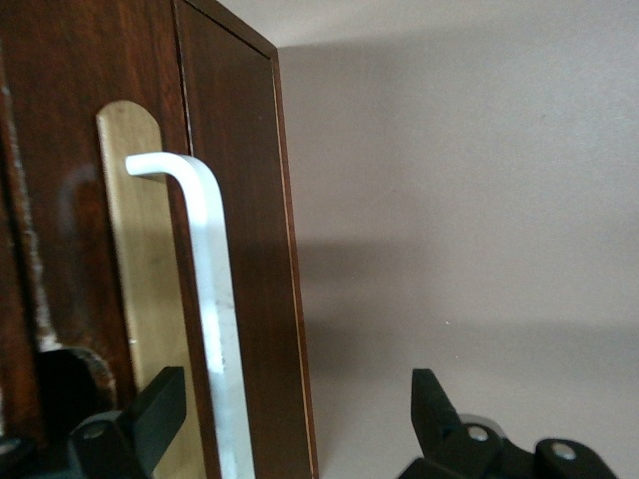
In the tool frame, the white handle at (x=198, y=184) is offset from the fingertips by one inch to the left, three inches up and one inch back.
